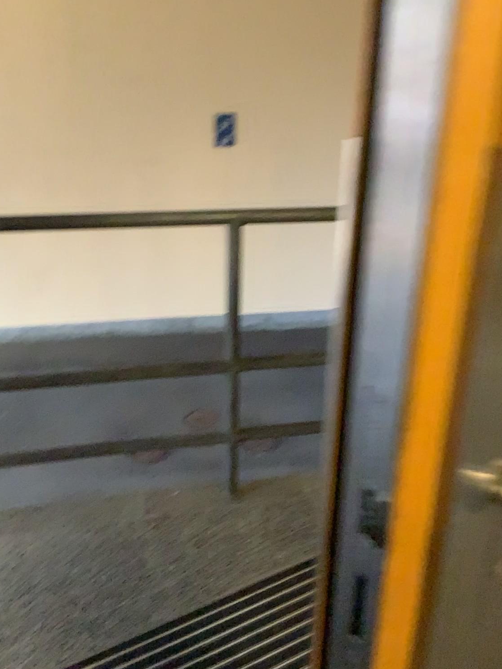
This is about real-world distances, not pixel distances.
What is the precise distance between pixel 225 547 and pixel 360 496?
1567mm

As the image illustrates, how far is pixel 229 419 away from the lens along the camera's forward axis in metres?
2.21

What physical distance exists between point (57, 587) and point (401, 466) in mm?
1598

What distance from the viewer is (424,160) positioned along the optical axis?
46 centimetres

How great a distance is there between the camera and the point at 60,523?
2.14m

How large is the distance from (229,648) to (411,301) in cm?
147

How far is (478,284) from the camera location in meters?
0.53

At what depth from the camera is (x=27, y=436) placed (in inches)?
167

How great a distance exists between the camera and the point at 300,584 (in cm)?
190

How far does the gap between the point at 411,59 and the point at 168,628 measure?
65.1 inches

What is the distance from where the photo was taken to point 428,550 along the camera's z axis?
61cm

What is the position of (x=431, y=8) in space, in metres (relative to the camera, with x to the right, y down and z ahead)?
(0.11, -0.20, 0.43)

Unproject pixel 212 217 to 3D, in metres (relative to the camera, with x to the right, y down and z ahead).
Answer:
(-0.11, -0.32, 1.97)

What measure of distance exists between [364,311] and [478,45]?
0.65 ft

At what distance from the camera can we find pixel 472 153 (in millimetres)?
468

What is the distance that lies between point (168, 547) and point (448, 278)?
1.74 metres

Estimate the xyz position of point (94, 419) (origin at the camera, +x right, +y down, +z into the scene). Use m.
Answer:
(-0.94, 0.51, 4.34)

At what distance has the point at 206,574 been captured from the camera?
1965 mm
